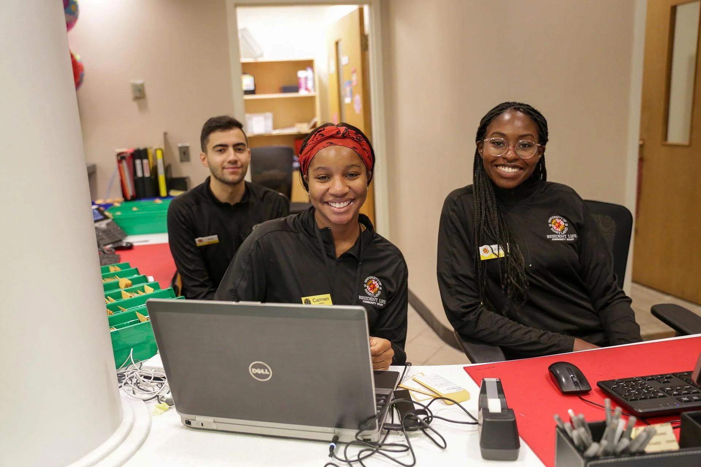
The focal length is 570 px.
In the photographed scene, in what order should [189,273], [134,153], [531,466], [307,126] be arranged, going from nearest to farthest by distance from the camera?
[531,466] < [189,273] < [134,153] < [307,126]

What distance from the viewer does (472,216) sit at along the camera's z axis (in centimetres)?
200

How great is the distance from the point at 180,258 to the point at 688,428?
214 centimetres

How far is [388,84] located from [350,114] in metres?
0.71

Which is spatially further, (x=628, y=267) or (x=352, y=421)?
(x=628, y=267)

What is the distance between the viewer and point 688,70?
3752 millimetres

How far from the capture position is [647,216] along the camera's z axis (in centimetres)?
420

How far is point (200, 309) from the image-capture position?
44.3 inches

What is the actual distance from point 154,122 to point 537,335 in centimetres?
328

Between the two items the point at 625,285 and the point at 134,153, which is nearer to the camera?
the point at 625,285

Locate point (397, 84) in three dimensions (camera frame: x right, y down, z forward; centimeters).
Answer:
(36, -112, 428)

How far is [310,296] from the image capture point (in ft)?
5.53

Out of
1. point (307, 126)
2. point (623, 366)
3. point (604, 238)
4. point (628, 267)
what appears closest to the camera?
point (623, 366)

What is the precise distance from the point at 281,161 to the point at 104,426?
393 centimetres

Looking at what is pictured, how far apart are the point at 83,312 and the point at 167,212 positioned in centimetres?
158

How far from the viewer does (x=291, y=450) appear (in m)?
1.18

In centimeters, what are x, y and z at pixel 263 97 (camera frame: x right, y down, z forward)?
(-98, -154, 642)

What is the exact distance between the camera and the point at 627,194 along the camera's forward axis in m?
3.01

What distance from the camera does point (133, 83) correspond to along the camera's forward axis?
13.3 feet

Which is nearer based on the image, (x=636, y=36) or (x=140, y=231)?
(x=636, y=36)

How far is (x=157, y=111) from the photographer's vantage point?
163 inches

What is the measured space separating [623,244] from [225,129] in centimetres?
180

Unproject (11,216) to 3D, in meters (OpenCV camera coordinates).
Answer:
(-0.62, -0.03, 1.04)
